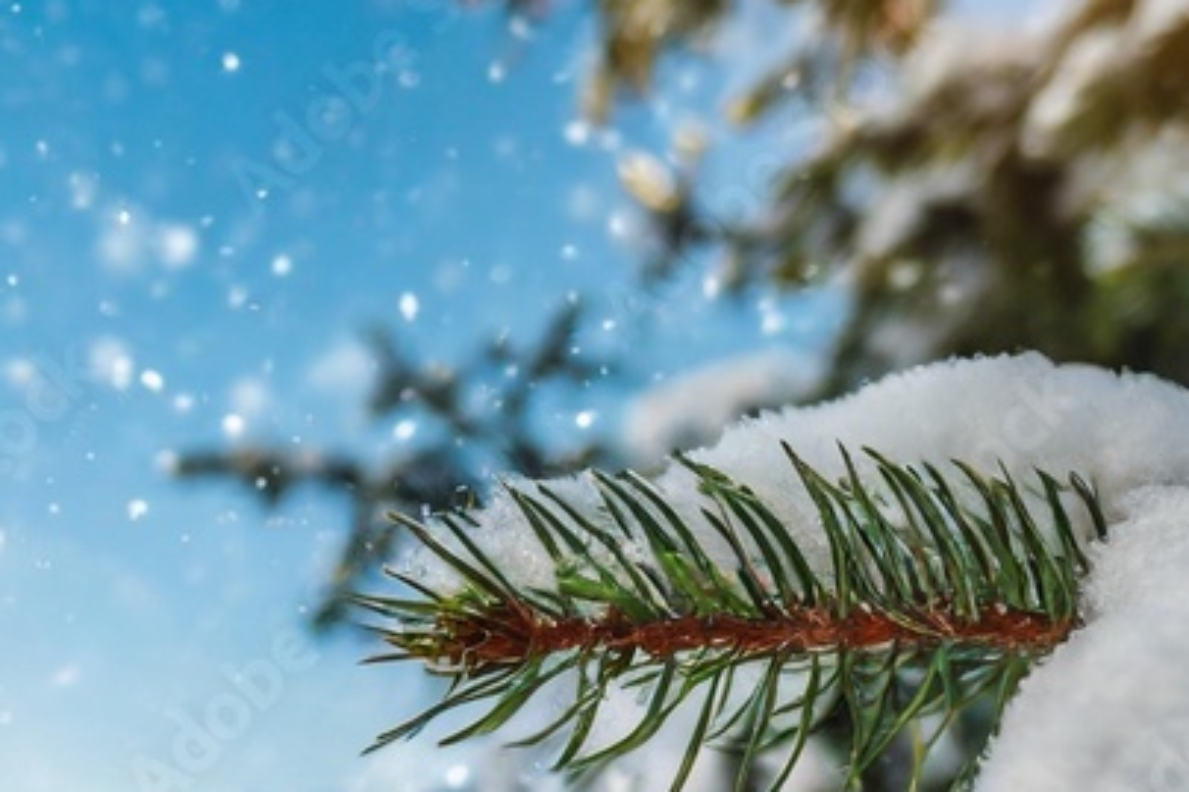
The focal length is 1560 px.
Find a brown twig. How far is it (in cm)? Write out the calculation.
Pixel: (722, 631)
Endpoints: (404, 643), (1069, 625)
Apparent size = √((1069 − 404)² + (643 − 625)²) = 665 px
True size ≈ 7.5 cm
Depth = focal length × true size / apparent size = 1560 × 7.5 / 665 = 17.6 cm
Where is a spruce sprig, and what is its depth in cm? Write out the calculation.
Pixel: (751, 610)
Endpoints: (387, 640), (1081, 581)
Apparent size = √((1081 − 387)² + (640 − 581)²) = 697 px
True size ≈ 8.1 cm
Depth = focal length × true size / apparent size = 1560 × 8.1 / 697 = 18.1 cm
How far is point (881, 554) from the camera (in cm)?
17.8
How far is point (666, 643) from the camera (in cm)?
17.7
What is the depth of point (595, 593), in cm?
17.2
